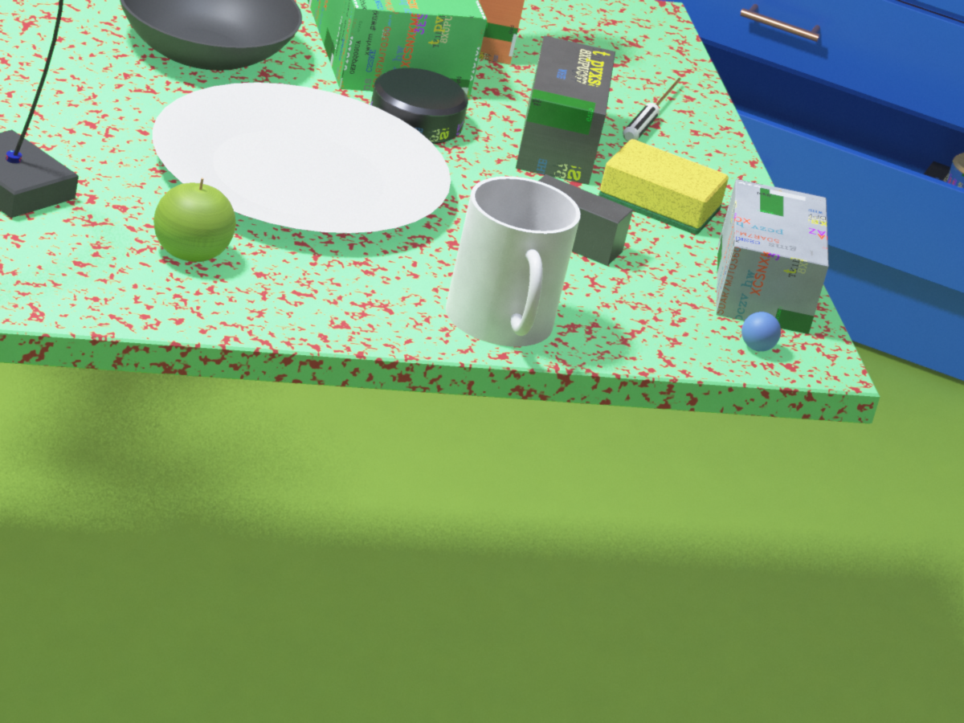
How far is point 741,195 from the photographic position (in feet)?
9.47

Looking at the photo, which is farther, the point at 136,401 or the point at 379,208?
the point at 136,401

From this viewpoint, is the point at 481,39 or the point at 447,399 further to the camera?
the point at 447,399

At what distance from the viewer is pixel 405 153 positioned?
2.95 meters

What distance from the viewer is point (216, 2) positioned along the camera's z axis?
10.225 ft

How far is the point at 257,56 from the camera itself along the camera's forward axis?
3009 millimetres

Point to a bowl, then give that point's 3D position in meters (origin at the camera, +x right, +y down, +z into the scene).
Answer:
[214,30], at (-0.244, -0.303, 3.101)

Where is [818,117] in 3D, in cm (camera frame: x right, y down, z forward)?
(46.3, -33.5, 465.9)

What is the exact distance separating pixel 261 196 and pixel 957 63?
5.676 feet

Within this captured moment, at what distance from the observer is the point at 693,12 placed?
447.0 cm

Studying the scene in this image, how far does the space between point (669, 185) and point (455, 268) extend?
0.29m

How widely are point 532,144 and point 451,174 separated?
0.08m

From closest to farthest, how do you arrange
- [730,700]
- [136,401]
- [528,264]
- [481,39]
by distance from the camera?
[528,264] < [481,39] < [730,700] < [136,401]

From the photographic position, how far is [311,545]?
384.7cm

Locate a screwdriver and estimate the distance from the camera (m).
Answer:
(645, 117), 3.097 m

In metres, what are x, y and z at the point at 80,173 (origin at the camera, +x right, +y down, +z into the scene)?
(-0.335, -0.157, 2.834)

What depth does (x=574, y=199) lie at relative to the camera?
287.5cm

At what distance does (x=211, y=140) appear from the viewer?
291.4 cm

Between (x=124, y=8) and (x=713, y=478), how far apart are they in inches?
53.51
